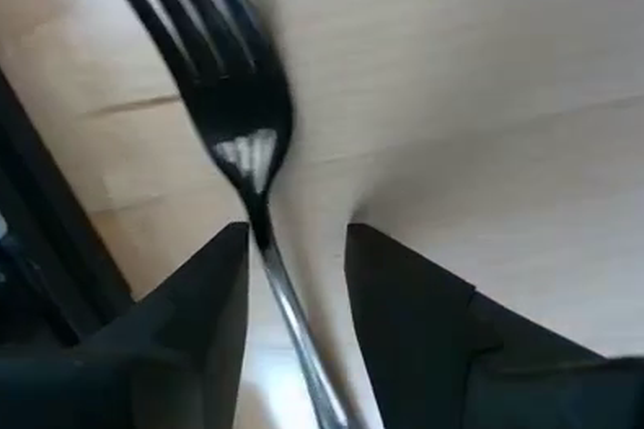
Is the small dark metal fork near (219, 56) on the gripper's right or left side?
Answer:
Easy: left.
